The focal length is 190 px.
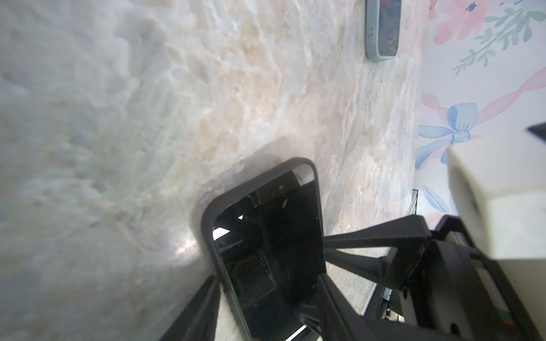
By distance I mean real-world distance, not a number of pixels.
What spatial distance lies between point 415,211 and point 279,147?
0.637 m

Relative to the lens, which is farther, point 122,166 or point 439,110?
point 439,110

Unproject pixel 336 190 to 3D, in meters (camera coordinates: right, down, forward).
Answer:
(0.066, 0.014, 0.182)

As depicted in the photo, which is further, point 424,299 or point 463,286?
point 424,299

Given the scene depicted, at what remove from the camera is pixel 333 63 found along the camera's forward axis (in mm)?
149

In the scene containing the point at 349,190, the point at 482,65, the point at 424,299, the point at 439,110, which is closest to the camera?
the point at 424,299

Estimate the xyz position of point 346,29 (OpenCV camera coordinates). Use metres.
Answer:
(0.064, -0.111, 0.156)

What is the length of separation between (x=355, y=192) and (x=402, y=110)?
7.85 inches

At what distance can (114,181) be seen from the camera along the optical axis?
6.4 centimetres

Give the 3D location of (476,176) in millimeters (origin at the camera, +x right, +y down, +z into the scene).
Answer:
(67, 0, 61)

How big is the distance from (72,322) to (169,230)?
0.037 meters

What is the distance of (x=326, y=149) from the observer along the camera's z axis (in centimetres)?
15.8

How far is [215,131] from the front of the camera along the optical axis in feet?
0.285

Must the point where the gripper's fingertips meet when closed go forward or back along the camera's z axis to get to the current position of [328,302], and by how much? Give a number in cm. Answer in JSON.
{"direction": "back", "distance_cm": 1.9}

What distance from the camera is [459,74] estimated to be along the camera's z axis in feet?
1.348

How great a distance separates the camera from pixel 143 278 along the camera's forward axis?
74 millimetres

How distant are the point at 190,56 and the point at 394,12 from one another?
0.230 m

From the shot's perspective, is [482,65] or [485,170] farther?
[482,65]

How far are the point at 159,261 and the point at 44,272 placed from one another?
1.23 inches

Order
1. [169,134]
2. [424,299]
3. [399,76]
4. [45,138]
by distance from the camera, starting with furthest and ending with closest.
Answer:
[399,76] > [424,299] > [169,134] > [45,138]

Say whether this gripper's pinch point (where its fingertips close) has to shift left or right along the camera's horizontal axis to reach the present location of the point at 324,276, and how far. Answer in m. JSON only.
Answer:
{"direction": "right", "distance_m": 0.027}

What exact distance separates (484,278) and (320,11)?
0.566 feet

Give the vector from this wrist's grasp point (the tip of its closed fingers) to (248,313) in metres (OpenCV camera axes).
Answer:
(-0.009, 0.019, 0.009)

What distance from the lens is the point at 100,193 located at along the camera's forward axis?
6.2 centimetres

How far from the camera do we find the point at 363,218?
248mm

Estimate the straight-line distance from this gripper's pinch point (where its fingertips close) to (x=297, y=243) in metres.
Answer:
0.031

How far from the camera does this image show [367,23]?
0.581 feet
